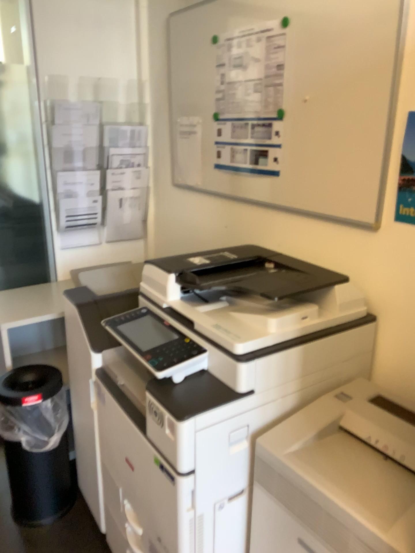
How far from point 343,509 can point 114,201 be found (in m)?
1.85

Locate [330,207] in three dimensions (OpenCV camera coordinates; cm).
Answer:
(40, -20, 146)

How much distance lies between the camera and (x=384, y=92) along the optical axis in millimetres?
1218

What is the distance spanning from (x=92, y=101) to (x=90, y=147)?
0.22 m

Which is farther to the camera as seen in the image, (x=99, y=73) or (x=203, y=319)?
(x=99, y=73)

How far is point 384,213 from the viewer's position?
1.30 meters

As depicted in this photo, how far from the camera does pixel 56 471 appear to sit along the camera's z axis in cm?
188

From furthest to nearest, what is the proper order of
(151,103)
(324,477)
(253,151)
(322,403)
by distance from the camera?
(151,103)
(253,151)
(322,403)
(324,477)

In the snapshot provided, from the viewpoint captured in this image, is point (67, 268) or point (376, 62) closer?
point (376, 62)

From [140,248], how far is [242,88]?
114 centimetres

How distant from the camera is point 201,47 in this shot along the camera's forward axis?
192cm

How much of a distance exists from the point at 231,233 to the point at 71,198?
83 cm

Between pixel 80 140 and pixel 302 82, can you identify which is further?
pixel 80 140

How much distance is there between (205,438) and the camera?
1.09 meters

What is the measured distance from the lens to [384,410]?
1194 millimetres

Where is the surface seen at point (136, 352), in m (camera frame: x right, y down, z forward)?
(-0.23, 0.27, 1.52)

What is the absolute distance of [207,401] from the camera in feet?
3.56

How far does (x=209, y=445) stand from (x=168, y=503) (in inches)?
8.3

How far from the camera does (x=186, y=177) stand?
2201mm

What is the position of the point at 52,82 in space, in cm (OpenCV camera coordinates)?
(-72, -88, 213)

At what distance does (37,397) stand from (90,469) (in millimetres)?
394

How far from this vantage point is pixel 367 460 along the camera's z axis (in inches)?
42.4

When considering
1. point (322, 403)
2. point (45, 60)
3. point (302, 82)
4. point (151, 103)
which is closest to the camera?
point (322, 403)
